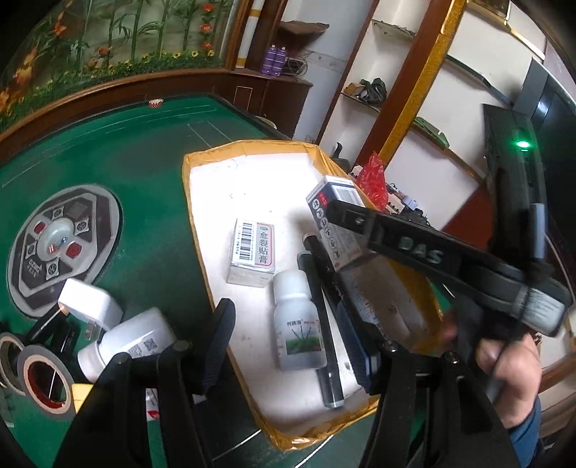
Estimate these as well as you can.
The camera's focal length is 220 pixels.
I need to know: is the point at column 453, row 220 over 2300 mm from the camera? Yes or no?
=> no
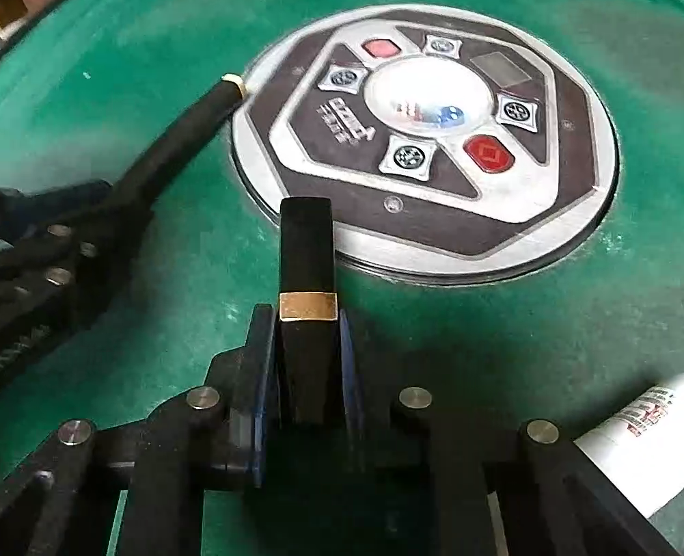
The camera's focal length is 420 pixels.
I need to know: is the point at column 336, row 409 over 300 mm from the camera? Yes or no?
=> no
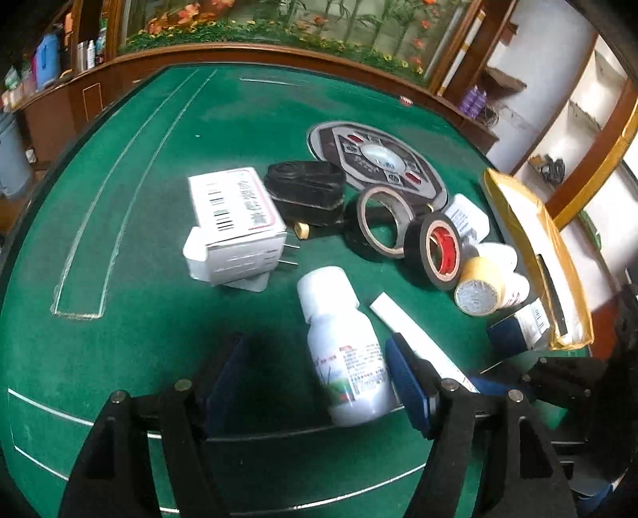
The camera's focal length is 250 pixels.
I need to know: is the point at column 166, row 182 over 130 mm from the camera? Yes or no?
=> yes
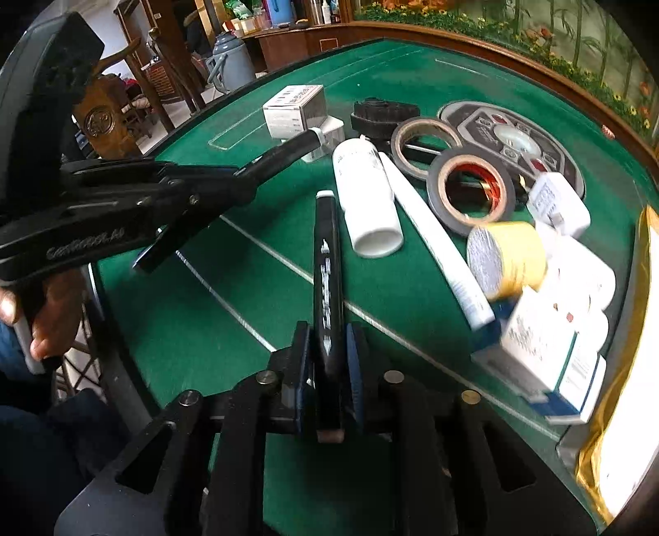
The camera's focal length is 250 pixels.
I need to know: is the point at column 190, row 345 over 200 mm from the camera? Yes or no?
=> no
